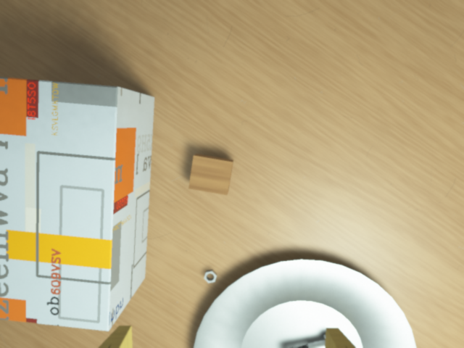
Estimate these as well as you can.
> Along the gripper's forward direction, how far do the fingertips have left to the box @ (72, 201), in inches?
4 inches
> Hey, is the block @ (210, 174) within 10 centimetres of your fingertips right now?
Nope
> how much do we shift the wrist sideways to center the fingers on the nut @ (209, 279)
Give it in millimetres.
Left: 18 millimetres
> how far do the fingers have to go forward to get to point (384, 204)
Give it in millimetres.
181 millimetres
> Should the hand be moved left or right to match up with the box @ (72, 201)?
Left
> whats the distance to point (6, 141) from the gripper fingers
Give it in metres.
0.18 metres
